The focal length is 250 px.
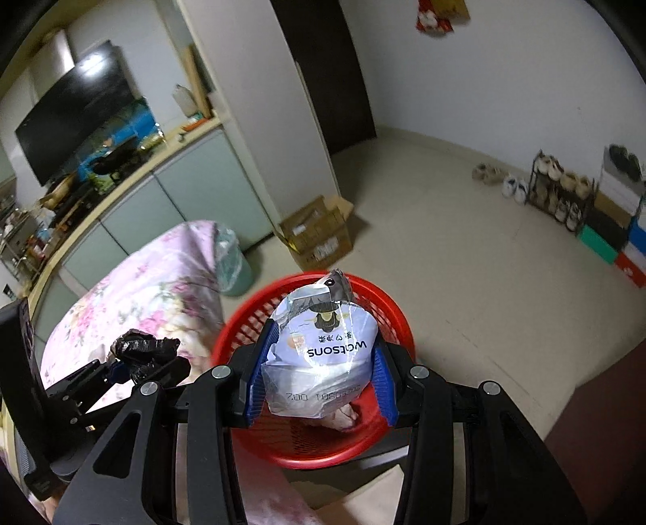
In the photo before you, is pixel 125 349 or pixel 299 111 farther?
pixel 299 111

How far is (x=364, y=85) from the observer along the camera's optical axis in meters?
1.748

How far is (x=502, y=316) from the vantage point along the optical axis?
0.758 meters

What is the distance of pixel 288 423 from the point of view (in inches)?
10.61

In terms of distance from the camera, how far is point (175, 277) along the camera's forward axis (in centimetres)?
33.6

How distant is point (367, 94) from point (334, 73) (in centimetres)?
40.0

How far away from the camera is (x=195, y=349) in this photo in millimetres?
250

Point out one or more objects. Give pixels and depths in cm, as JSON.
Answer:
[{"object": "white pouch", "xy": [323, 360], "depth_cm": 8.9}]

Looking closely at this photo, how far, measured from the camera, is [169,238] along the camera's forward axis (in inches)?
16.88

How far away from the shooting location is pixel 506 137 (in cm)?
108.5

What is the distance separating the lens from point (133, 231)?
0.944 meters

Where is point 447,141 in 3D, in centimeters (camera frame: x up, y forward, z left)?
(93.7, 153.2, -95.5)

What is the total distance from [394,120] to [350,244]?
1.431 m

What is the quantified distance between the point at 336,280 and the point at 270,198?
0.973 meters

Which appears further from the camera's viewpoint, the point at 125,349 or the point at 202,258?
the point at 202,258

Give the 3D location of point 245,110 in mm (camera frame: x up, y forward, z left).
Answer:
(556, 742, 270)

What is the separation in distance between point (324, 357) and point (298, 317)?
2.3 cm

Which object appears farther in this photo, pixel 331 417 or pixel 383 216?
pixel 383 216
